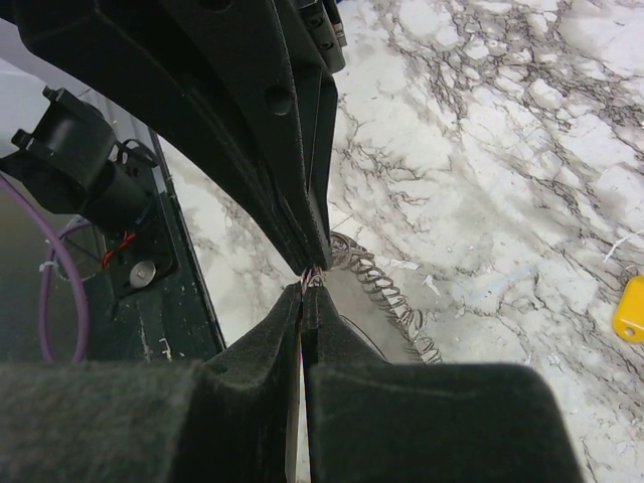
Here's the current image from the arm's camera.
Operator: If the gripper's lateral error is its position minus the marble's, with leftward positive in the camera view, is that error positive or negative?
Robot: positive
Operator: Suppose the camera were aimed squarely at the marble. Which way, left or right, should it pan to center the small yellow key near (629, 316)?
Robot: right
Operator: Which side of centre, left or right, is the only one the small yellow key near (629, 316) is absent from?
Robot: left
